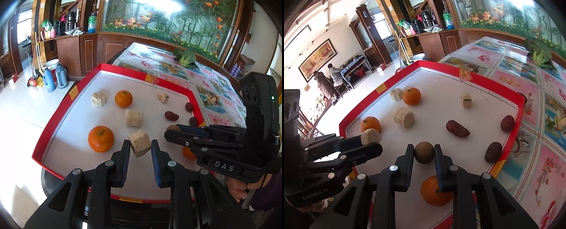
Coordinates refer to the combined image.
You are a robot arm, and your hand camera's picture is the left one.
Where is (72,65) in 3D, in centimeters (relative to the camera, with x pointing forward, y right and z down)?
(115.8, -93.4, -69.9)

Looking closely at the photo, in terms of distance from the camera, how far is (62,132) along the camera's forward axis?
13.6cm

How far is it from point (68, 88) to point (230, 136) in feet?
5.38

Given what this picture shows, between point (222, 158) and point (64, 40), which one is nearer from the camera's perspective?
point (222, 158)

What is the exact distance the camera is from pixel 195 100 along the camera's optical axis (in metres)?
0.24

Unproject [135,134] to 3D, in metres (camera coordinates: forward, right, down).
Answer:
(0.115, -0.005, 0.020)

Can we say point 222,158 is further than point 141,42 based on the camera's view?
No

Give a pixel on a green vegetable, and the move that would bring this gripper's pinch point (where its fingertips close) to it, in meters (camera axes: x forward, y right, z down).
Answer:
(185, 57), offset (0.315, 0.224, -0.325)

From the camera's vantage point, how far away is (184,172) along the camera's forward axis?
6.3cm

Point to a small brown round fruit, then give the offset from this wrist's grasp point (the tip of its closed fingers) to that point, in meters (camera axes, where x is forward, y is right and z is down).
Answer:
[174, 127], offset (0.035, 0.054, -0.017)

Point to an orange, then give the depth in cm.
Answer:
(101,138), 11.9 cm

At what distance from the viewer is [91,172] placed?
6.8cm

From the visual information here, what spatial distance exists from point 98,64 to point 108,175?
1587 millimetres

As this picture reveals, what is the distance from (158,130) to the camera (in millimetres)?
185

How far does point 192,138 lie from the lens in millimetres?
125

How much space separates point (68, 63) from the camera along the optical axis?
3.699ft

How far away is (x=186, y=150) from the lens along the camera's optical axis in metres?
0.15

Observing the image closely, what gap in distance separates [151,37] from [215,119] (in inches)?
50.07

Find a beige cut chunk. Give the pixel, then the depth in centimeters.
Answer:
(139, 143), 10.9 centimeters

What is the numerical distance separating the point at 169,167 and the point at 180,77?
0.38 meters

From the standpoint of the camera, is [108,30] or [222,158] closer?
[222,158]

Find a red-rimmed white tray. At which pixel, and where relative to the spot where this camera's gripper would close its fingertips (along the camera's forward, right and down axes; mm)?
[58,113], offset (2, -126, -40)
